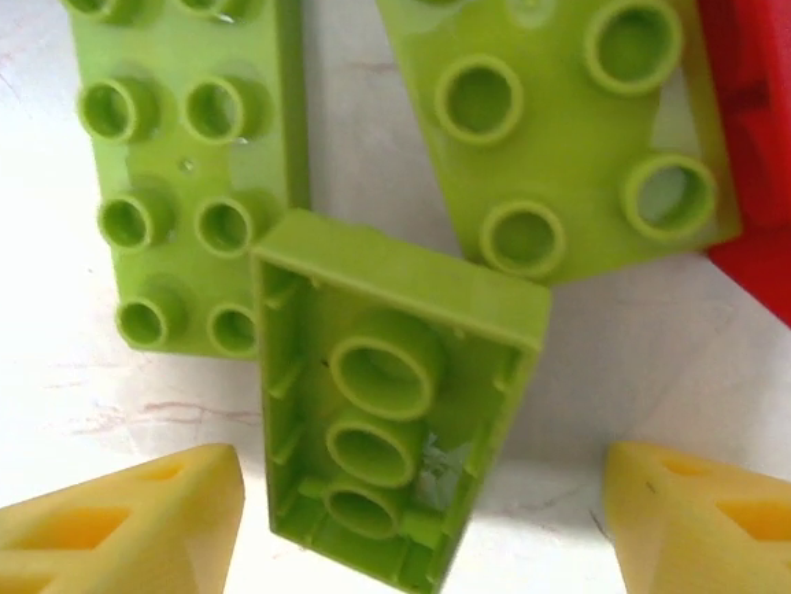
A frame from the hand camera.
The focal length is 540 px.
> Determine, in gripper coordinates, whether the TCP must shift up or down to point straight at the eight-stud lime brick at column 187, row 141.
Shift up.
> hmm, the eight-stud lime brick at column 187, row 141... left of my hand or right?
I'm going with left.
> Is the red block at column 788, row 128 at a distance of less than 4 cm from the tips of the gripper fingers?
nope
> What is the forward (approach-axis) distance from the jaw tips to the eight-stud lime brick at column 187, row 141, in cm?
Close to 1.0 cm.
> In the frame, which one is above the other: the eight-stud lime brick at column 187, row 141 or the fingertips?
The eight-stud lime brick at column 187, row 141 appears above the fingertips in the frame.
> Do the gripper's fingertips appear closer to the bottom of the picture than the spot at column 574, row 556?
Nope.
